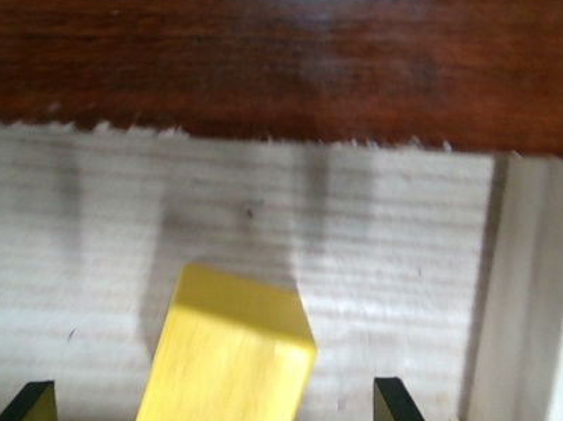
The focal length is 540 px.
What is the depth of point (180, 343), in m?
0.17
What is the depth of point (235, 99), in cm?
12.3
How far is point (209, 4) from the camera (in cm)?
12.1
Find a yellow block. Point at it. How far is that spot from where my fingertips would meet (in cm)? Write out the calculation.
Where the fingertips would meet: pixel (215, 388), depth ≈ 16.4 cm
Yellow block: pixel (227, 364), depth ≈ 17.2 cm
Ahead = object depth - fingertip depth = 17.2 - 16.4 = 0.8 cm
Right of the fingertips ≈ 0.3 cm
Down from the fingertips ≈ -0.5 cm
Distance = sqrt(ahead^2 + right^2 + down^2) = sqrt(0.8^2 + 0.3^2 + (-0.5)^2) = 1.0 cm
